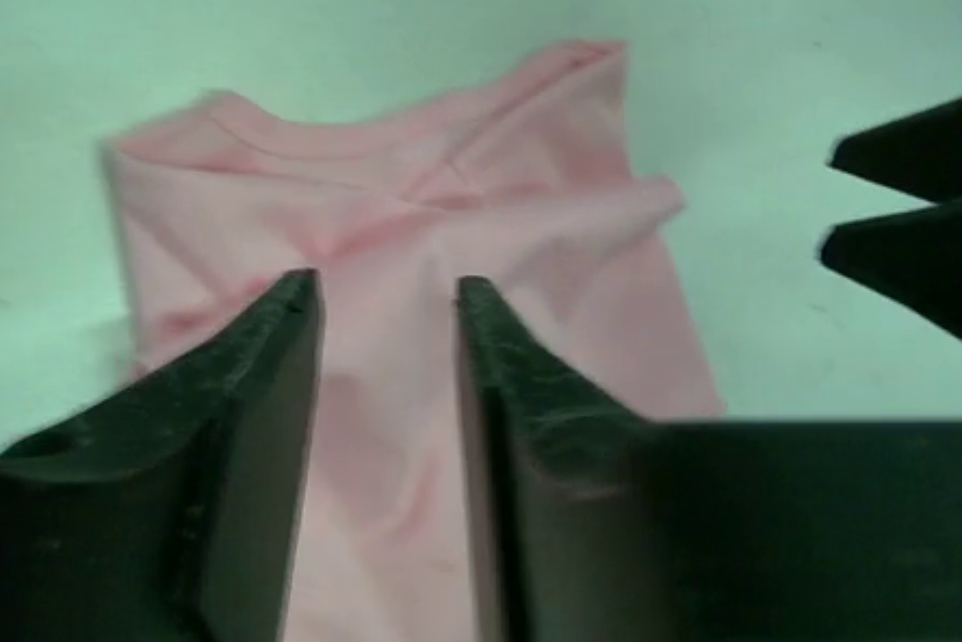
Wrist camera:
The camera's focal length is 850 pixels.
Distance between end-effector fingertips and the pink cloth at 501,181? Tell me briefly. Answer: Looks like 234 mm.
